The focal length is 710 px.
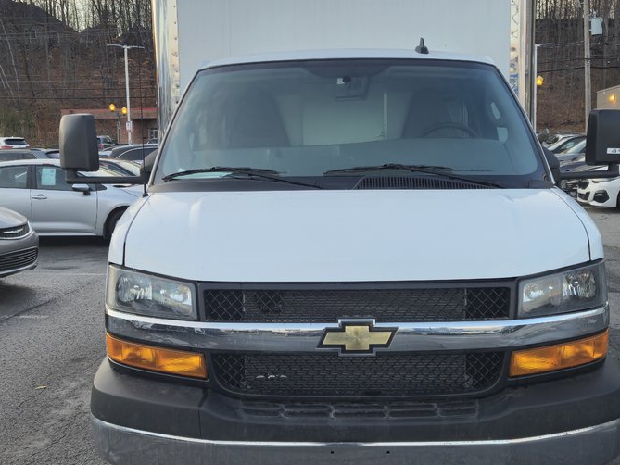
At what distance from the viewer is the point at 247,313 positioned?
2.52 meters

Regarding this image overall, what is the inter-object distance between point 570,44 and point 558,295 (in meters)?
75.2

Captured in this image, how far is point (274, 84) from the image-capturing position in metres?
3.86

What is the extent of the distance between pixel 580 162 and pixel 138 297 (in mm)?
16206

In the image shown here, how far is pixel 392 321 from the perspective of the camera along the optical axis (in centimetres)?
249

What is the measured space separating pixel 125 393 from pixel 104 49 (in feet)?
265

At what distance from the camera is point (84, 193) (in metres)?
11.3

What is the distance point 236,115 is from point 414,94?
3.13ft

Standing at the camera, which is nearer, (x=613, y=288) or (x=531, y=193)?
(x=531, y=193)

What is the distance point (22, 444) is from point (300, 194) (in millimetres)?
2219

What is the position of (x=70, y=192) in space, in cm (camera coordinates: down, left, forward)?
(-66, 390, 1164)

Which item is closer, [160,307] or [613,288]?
[160,307]

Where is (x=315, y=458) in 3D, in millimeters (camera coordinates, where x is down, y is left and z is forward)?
(758, -19, 2405)

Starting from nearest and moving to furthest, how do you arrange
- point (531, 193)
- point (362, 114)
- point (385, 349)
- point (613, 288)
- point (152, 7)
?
point (385, 349) → point (531, 193) → point (362, 114) → point (152, 7) → point (613, 288)

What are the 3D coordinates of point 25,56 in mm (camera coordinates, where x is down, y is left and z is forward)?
(-19373, 31182, 77816)

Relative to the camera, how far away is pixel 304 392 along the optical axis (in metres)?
2.54

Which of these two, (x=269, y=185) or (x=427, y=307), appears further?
(x=269, y=185)

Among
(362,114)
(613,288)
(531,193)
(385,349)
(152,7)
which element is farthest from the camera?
(613,288)

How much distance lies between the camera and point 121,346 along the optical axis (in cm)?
267

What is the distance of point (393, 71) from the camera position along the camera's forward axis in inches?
152

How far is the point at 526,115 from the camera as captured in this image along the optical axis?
4209mm

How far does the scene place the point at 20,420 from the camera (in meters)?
4.33

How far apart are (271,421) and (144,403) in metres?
0.45
